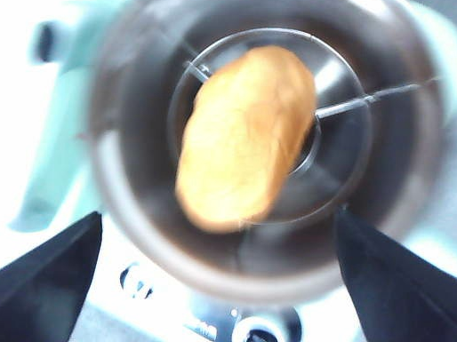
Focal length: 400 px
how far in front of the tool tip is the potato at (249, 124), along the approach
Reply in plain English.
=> Along the gripper's pointing direction, the potato at (249, 124) lies ahead of the fingertips by 5.3 cm.
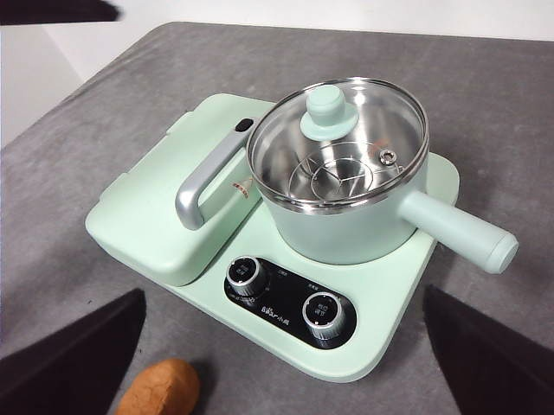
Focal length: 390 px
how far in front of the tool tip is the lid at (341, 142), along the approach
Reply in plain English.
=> Along the gripper's pointing direction, the lid at (341, 142) lies ahead of the fingertips by 21.7 cm.
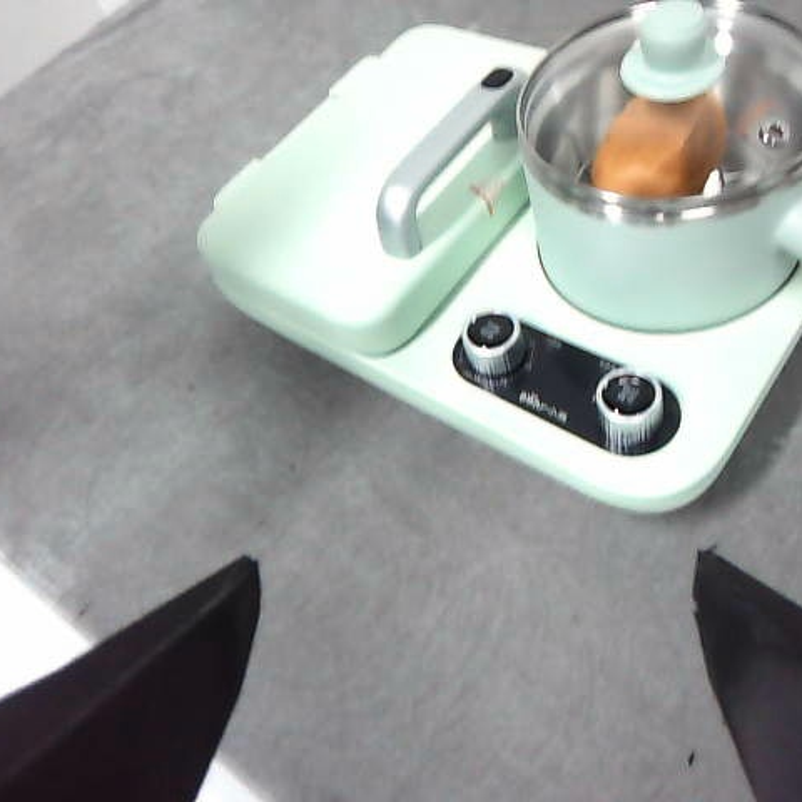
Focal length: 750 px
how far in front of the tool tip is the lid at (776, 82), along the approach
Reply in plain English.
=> Along the gripper's pointing direction, the lid at (776, 82) lies ahead of the fingertips by 30.0 cm.
